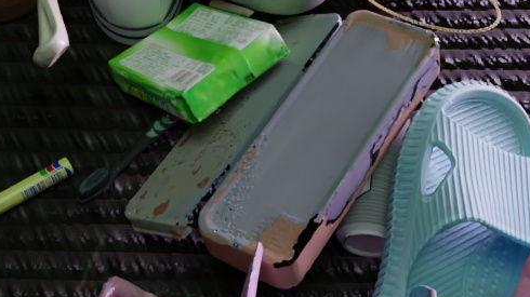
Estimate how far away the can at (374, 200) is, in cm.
69.4
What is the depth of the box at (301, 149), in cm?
69.1
